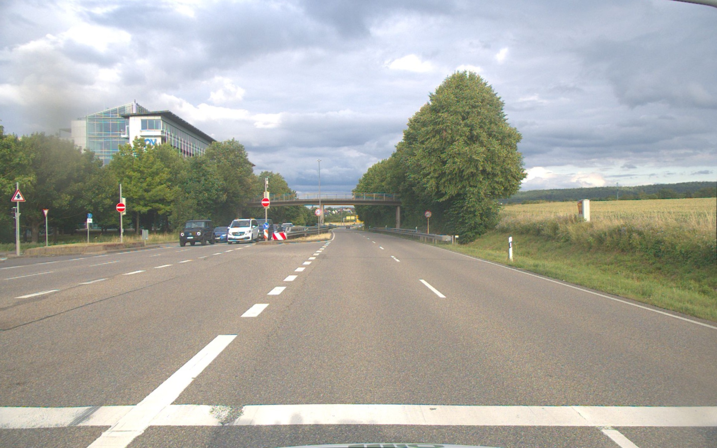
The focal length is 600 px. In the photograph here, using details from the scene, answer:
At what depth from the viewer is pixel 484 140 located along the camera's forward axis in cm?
4821

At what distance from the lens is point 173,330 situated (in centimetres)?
854

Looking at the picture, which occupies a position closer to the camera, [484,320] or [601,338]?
[601,338]

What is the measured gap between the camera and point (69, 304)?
11.4m

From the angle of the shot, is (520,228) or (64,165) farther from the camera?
(64,165)

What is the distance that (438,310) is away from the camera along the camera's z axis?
10.8 meters

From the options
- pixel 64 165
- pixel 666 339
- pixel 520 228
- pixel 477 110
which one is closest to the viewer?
pixel 666 339

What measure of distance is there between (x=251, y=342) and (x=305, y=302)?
13.4 feet

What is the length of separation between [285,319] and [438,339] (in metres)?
2.77

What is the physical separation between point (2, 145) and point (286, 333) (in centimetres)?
4729

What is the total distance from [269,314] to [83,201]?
2100 inches

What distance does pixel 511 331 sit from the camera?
8.63m

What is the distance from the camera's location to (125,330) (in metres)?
8.56

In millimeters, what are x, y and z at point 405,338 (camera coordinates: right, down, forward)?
(548, 1507, 8072)

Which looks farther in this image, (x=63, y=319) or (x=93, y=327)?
(x=63, y=319)

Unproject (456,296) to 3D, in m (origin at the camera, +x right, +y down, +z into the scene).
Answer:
(1.96, 1.55, 12.88)

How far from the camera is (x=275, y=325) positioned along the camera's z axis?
8950 mm

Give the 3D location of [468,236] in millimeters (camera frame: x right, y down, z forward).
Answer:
(8221, 1236, 47803)

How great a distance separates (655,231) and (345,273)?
37.9 ft

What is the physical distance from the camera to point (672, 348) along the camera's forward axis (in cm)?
758

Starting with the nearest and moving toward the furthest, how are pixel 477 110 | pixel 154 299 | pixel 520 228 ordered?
pixel 154 299
pixel 520 228
pixel 477 110

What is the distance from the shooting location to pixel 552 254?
28.9 meters

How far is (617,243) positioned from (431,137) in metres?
25.8
